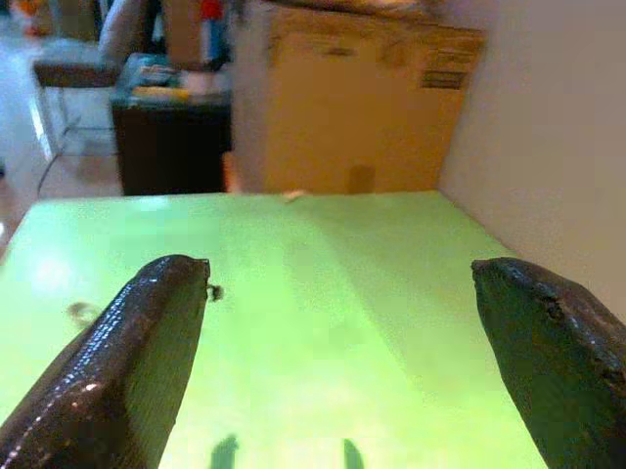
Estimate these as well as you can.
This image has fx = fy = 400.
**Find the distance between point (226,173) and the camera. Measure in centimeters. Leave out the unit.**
86.9

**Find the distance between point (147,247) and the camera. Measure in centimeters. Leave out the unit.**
44.9

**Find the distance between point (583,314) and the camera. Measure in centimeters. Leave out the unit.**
6.9

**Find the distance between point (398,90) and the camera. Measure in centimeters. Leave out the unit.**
57.3

